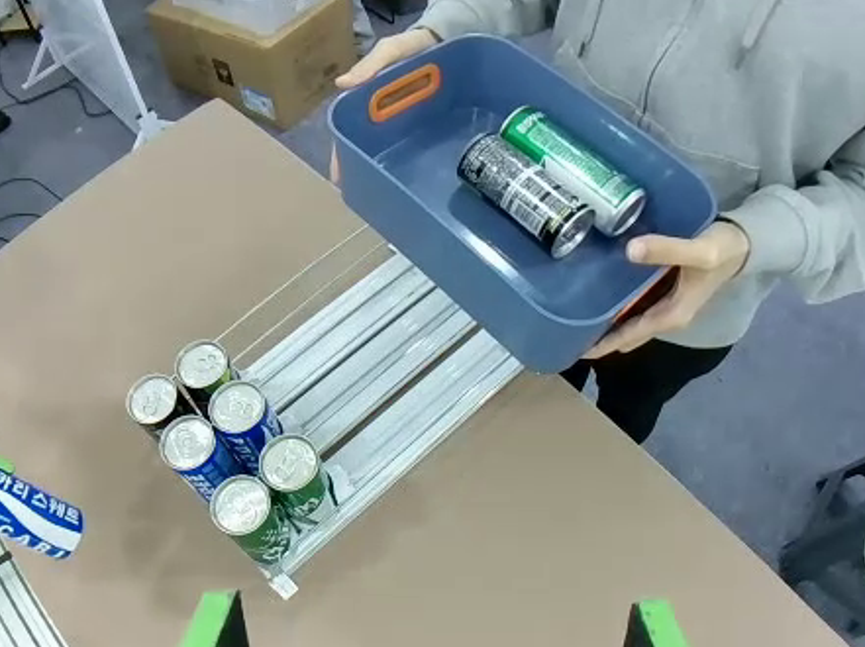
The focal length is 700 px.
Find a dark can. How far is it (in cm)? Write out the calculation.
Location: (495, 165)
Endpoints: (506, 215), (543, 171)
Size in the image = sqrt((543 - 506)^2 + (215 - 171)^2) = 57 px
True size ≈ 4.8 cm
Distance = focal length * true size / size in the image = 700 * 4.8 / 57 = 58.9 cm
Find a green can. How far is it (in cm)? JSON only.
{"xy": [616, 202], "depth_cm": 52.9}
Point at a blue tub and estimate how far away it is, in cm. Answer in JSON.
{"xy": [405, 126], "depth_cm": 61.2}
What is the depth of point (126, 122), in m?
2.03
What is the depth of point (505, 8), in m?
0.63
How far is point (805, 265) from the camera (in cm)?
50.2
